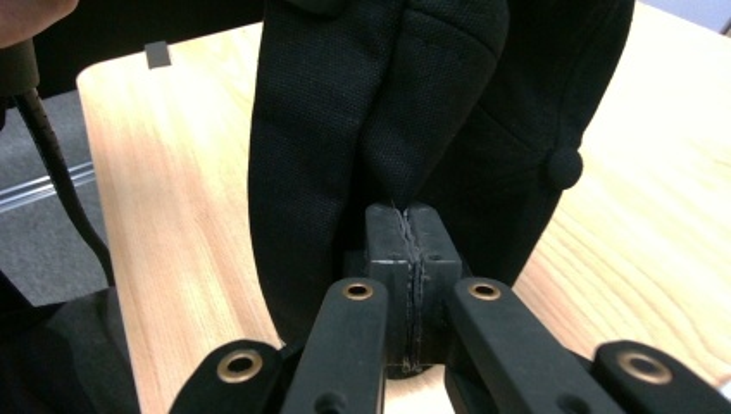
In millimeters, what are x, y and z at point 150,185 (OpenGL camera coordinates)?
(-146, 14, -255)

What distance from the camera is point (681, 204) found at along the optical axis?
0.24m

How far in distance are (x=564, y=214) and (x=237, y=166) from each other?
0.22 m

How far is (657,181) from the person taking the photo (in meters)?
0.26

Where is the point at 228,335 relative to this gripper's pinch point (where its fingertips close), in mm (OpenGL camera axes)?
(-78, -59, -78)

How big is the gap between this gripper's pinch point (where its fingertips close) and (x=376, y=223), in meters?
0.02

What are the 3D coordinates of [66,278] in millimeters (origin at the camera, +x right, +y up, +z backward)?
(-733, -177, -913)

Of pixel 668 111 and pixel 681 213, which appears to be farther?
pixel 668 111

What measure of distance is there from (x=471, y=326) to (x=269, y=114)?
74 mm

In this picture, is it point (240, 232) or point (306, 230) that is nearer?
point (306, 230)

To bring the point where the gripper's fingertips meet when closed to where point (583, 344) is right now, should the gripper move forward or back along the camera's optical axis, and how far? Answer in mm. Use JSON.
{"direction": "forward", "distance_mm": 75}

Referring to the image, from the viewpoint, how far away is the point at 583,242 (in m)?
0.23

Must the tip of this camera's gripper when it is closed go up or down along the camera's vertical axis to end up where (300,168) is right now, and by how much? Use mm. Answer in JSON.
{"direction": "up", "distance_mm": 17}

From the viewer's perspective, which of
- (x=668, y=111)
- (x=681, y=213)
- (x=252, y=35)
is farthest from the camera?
(x=252, y=35)

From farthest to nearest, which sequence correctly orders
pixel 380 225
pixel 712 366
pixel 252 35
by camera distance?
1. pixel 252 35
2. pixel 712 366
3. pixel 380 225

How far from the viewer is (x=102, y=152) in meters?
0.28

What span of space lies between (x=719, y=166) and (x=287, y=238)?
0.33 m

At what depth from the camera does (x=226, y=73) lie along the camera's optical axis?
0.34m

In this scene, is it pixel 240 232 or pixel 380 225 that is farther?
pixel 240 232

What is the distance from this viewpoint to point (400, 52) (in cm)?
7.9

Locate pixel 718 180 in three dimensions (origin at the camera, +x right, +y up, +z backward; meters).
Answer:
(0.246, 0.018, -0.260)

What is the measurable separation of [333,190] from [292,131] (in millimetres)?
20

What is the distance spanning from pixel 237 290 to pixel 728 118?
39.6 centimetres

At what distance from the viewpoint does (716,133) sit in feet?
0.95

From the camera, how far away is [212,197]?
248 millimetres

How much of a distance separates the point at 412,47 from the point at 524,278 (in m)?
0.17

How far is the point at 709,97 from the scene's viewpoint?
32.1cm
